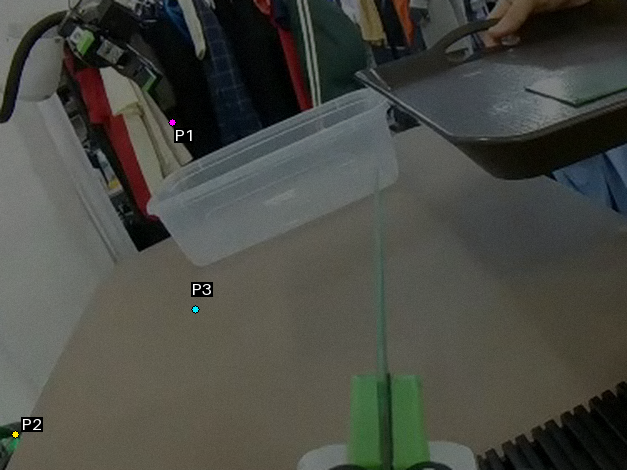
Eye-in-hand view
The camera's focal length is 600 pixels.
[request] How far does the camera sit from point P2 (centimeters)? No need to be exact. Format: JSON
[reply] {"value_cm": 82}
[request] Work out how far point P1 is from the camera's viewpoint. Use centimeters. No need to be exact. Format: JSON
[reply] {"value_cm": 193}
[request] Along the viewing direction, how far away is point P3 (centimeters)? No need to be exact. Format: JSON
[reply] {"value_cm": 65}
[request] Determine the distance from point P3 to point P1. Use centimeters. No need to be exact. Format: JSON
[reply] {"value_cm": 140}
